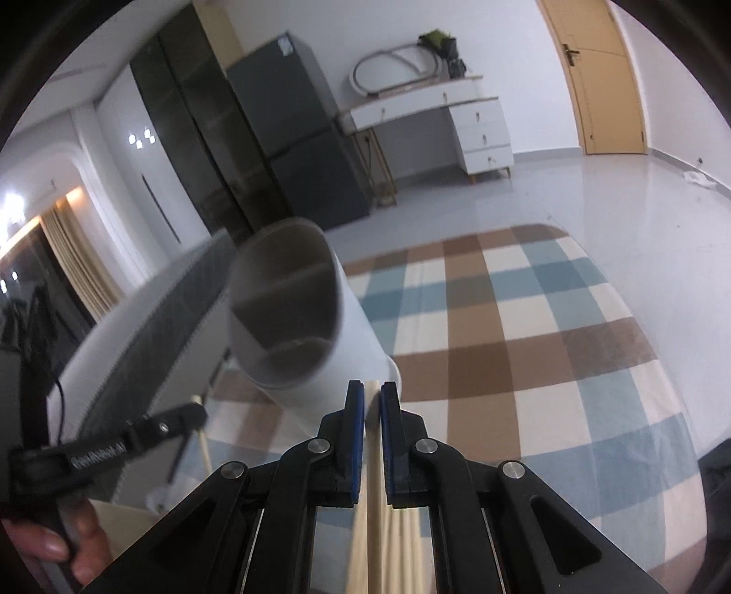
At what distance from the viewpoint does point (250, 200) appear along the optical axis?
1.83 meters

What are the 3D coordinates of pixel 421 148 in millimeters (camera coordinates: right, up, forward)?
(381, 1315, 1894)

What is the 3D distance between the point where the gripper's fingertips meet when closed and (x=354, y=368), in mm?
77

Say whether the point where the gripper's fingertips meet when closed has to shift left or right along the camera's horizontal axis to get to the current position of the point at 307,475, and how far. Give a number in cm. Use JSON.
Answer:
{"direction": "left", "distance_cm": 1.7}

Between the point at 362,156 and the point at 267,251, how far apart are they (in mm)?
2020

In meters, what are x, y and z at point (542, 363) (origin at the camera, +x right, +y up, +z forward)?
(0.166, -0.046, 0.236)

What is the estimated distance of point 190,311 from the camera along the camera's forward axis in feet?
2.71

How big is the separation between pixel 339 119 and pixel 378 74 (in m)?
0.60

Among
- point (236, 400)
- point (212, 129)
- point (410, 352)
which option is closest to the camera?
point (410, 352)

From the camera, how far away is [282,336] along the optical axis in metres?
0.24

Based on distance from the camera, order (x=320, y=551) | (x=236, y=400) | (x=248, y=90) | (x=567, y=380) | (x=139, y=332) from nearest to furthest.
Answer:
(x=320, y=551), (x=567, y=380), (x=236, y=400), (x=139, y=332), (x=248, y=90)

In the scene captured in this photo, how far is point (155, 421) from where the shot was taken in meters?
0.12

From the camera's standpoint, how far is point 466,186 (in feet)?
5.47

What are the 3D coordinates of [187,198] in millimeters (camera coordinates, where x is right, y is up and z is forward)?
(-1543, 978, 1816)

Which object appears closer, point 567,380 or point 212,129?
point 567,380

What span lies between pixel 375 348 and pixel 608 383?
223mm

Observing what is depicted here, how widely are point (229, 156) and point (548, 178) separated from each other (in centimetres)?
220.4

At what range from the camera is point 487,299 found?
33.2cm

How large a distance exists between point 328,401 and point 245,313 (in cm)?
10.5

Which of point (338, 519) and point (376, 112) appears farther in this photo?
point (376, 112)

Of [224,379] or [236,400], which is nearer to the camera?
[236,400]

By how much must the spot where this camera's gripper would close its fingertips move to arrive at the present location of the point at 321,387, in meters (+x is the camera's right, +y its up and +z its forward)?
(-0.038, -0.015, 0.068)

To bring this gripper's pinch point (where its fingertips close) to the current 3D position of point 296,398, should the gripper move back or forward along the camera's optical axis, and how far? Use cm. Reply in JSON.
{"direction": "forward", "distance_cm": 7.1}

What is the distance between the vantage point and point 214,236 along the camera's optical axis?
3.377 ft

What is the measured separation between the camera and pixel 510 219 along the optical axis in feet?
3.82

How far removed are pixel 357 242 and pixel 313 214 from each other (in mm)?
499

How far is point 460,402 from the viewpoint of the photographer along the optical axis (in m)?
0.24
